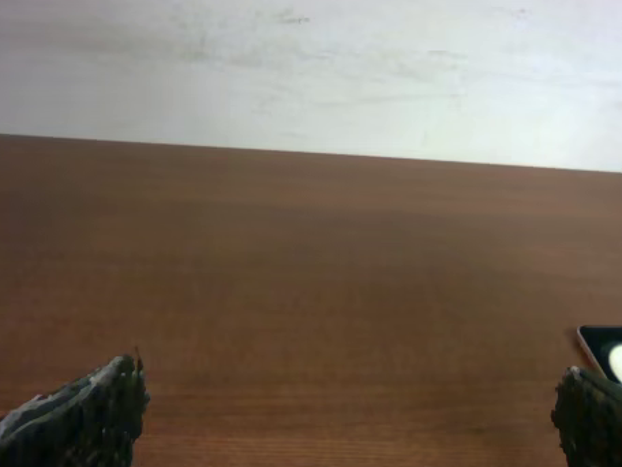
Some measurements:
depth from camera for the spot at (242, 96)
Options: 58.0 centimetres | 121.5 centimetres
58.0 centimetres
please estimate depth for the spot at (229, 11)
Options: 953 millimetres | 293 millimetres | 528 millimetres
528 millimetres
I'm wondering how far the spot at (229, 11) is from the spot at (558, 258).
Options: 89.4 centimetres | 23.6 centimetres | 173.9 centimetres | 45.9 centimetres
45.9 centimetres
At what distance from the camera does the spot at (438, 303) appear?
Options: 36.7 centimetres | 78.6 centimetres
36.7 centimetres
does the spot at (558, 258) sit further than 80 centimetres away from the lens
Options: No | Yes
No
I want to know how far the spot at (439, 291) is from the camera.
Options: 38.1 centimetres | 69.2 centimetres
38.1 centimetres
